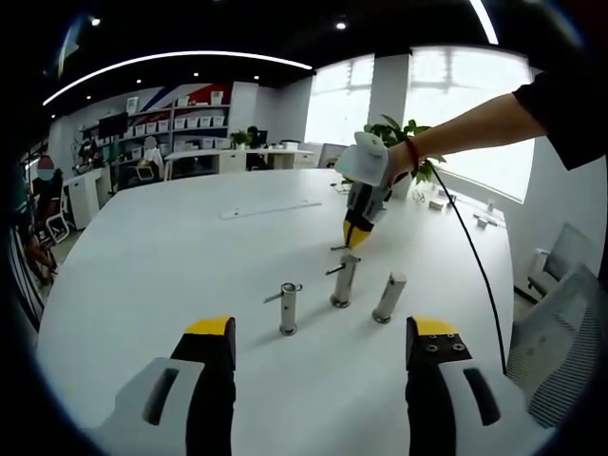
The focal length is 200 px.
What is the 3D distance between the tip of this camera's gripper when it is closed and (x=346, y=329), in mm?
108

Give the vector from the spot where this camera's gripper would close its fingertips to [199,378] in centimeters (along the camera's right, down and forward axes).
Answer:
(-4.6, -0.5, -6.6)

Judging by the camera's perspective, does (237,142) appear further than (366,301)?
Yes

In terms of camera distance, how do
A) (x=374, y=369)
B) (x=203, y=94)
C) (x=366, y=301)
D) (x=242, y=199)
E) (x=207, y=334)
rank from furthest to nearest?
(x=203, y=94) > (x=242, y=199) > (x=366, y=301) > (x=374, y=369) > (x=207, y=334)

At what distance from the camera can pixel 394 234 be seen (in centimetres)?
46.3

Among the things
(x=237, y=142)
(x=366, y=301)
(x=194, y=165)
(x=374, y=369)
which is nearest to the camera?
(x=374, y=369)

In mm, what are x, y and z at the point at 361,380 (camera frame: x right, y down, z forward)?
(42, 138, 148)

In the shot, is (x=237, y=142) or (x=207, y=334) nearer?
(x=207, y=334)

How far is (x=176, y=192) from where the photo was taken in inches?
23.75

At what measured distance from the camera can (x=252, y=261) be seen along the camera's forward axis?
303 millimetres

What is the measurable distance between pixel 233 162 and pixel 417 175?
2497 mm

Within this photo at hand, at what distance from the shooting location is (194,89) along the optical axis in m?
3.460

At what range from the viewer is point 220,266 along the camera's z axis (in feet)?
0.918

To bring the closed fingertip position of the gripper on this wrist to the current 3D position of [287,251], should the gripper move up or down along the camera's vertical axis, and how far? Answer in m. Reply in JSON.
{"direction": "up", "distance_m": 0.026}

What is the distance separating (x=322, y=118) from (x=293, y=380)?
434.8 cm

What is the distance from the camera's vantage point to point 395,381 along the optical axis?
5.69 inches

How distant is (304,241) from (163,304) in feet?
0.873

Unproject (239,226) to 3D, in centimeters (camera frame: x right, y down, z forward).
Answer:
(-16.3, -1.2, 40.7)

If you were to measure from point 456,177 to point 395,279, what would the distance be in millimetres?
2468

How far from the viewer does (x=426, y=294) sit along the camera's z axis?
267 mm

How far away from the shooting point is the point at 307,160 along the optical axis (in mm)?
3379

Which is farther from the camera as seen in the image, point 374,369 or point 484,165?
point 484,165

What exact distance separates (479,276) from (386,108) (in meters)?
2.903

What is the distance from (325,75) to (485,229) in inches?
173.64

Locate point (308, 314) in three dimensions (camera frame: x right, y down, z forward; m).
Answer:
(-0.010, 0.096, 0.221)

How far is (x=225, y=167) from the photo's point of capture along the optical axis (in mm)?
2525

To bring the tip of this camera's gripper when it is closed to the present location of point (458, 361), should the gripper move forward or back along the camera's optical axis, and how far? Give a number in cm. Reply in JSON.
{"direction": "back", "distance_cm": 6.2}
